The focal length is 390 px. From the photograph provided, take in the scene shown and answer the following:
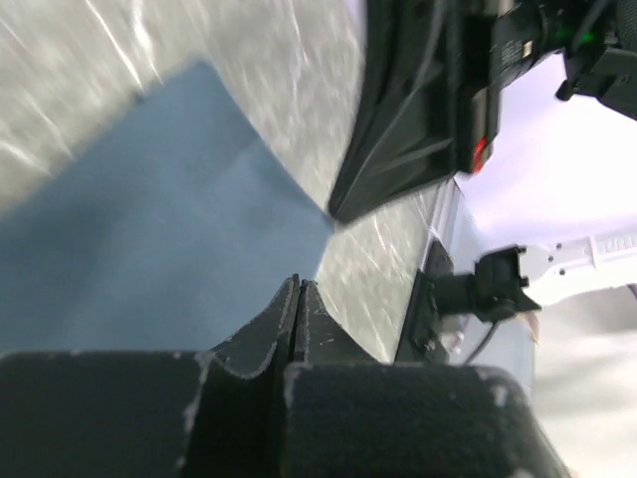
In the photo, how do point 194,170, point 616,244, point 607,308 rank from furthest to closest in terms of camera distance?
point 607,308, point 616,244, point 194,170

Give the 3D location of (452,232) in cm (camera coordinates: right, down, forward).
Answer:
(25.2, -1.7, 72.5)

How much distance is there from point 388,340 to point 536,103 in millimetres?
455

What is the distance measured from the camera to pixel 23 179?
222mm

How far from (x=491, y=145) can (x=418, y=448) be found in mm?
221

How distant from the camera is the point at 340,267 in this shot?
44.1 cm

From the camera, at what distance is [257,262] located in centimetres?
33.3

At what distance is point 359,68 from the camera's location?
1.855 feet

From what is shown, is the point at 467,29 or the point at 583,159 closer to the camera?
the point at 467,29

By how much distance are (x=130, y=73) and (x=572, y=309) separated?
128.5cm

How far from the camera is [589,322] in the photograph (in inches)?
45.72

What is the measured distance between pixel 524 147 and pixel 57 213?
0.707 meters

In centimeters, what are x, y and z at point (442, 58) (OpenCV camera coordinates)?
(6.0, -8.8, 18.6)

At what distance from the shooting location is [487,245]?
866mm

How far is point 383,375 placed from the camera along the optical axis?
33 mm

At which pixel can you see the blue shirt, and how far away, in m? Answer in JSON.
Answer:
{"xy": [149, 219], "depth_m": 0.267}

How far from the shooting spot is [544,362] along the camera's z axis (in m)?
1.367

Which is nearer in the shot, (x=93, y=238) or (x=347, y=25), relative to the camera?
(x=93, y=238)
